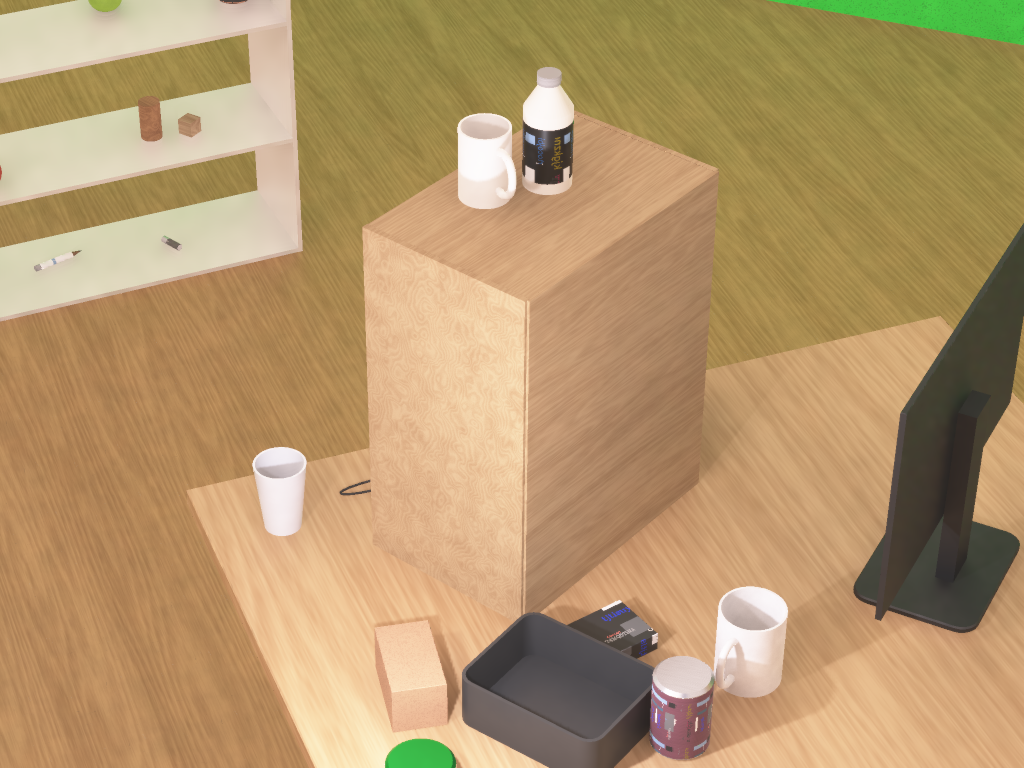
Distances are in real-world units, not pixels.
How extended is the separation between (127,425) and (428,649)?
1758 millimetres

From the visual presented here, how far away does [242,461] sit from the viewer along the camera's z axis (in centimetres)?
459.4

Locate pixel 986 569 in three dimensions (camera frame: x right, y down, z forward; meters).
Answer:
(0.628, 0.245, 3.277)

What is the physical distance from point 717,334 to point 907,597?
175.3cm

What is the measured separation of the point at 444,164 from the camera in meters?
5.463

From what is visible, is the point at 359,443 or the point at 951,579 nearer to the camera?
the point at 951,579

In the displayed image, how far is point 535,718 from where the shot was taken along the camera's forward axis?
2956 millimetres

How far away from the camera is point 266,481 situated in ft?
10.743

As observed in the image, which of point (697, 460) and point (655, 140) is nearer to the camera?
point (697, 460)

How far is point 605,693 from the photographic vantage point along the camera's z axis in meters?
3.089

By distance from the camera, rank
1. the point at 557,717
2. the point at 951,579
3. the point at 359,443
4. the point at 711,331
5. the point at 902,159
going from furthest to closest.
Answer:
1. the point at 902,159
2. the point at 711,331
3. the point at 359,443
4. the point at 951,579
5. the point at 557,717

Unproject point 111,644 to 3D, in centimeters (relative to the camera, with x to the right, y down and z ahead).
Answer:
(-67.7, 44.0, 418.3)

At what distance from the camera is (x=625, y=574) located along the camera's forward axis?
3279 millimetres

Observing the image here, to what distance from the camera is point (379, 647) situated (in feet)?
10.041

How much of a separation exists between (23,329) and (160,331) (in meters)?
0.273

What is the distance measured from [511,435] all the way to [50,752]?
1311 millimetres

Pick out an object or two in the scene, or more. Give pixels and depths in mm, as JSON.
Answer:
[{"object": "mug", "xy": [750, 641], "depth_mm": 3035}, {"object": "bin", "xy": [558, 695], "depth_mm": 3085}]

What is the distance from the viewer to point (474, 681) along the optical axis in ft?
10.012
